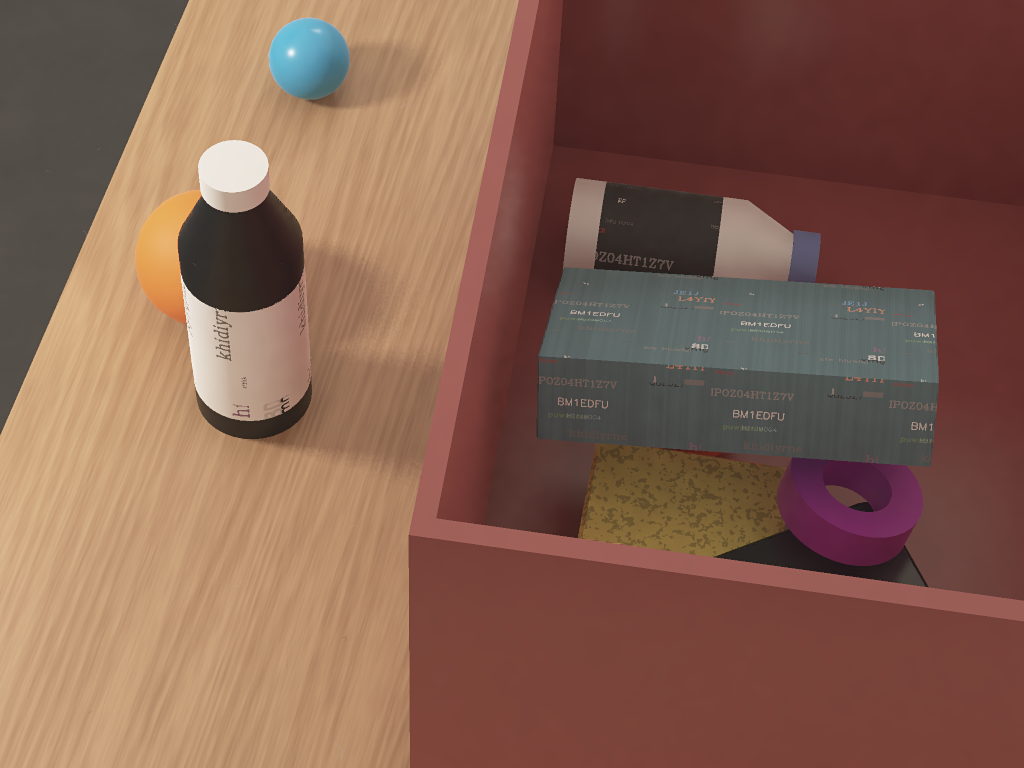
Can you tell me whether the ball seen at <309, 58> or the box seen at <740, 366> is closer to the camera? The box.
Which is closer: the spot at pixel <1002, 688>, the bottle seen at <245, 297>? The spot at pixel <1002, 688>.
How far is it from the spot at pixel <971, 415> over to the spot at pixel <604, 471>? 19.5 cm.
How far is the spot at pixel <734, 417> from me, looking through this camera? 99.7 cm.
If I'm looking through this camera, how far away is the spot at pixel <859, 0>? 113.6 cm.
How far is it from the box seen at <740, 366> over to the bottle seen at <245, 297>? 22.2 cm.
